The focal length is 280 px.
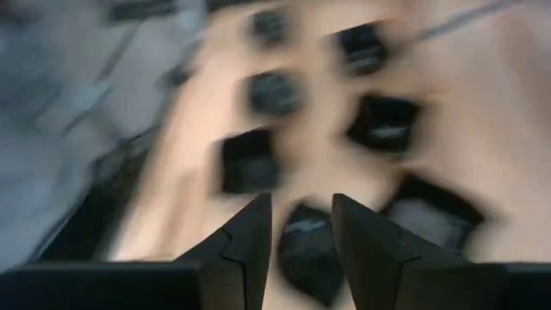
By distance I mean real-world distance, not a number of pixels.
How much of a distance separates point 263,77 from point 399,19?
0.253 m

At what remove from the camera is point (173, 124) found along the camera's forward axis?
17.42 inches

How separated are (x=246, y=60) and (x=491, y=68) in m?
0.362

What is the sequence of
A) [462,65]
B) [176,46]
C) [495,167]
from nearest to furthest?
[495,167] → [462,65] → [176,46]

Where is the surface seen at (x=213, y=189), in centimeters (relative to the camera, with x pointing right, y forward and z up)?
(-8.1, 35.9, -4.0)

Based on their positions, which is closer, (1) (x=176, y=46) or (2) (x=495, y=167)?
(2) (x=495, y=167)

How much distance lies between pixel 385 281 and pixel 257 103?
370 mm

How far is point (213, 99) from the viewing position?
455 millimetres

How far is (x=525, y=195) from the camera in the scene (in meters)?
0.276

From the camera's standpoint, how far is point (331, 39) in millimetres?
473

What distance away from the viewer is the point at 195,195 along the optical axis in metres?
0.363

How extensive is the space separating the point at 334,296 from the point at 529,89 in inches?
13.38

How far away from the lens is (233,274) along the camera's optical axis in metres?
0.052

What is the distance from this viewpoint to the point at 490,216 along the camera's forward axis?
0.897 ft

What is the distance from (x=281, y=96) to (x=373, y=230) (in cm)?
34.7

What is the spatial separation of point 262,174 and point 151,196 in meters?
0.155

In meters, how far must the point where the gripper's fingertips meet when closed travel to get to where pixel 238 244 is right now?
0.047

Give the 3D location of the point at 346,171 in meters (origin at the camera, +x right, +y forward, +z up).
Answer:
(0.083, 0.334, -0.016)

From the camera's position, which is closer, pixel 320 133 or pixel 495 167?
pixel 495 167

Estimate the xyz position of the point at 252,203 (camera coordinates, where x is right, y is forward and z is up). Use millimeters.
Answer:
(-8, 96, -16)

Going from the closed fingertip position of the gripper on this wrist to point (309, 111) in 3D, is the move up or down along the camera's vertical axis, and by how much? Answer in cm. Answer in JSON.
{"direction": "up", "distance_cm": 8.4}

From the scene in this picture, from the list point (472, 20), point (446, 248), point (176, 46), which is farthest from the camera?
point (176, 46)

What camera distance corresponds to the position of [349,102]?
391 millimetres

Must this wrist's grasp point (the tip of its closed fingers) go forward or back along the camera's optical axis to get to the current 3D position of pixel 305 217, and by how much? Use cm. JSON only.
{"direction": "forward", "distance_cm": 19.6}

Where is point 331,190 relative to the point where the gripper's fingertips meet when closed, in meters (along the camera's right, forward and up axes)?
(0.052, 0.216, -0.019)

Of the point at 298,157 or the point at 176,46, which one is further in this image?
the point at 176,46

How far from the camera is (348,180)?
0.327 m
